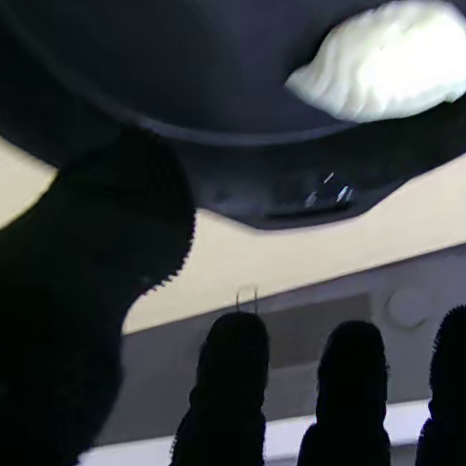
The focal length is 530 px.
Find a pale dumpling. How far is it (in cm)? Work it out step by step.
Pixel: (391, 66)
Endpoints: (362, 13), (400, 117)
Apparent span = sqrt((400 - 362)^2 + (117 - 13)^2) = 111 px
True span ≈ 4.3 cm
Depth = focal length * true span / apparent span = 530 * 4.3 / 111 = 20.5 cm
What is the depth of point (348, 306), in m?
0.425
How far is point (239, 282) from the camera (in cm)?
43.3
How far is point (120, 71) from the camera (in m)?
0.203
